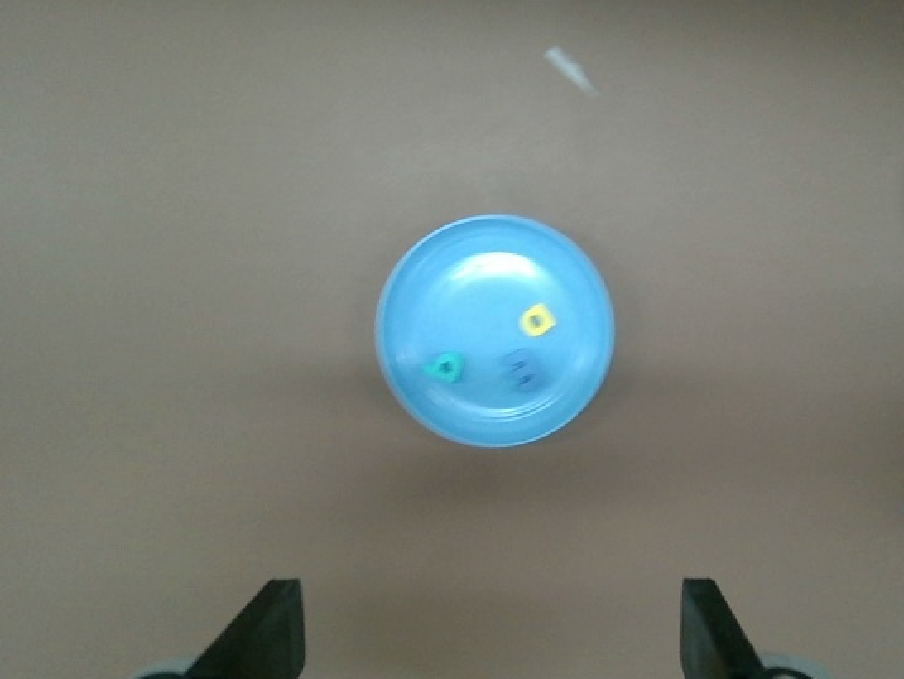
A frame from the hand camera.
Side to side, the width of the blue plate is about 20.1 centimeters.
From the viewpoint of this photo, the blue plate is 56.3 centimeters away.
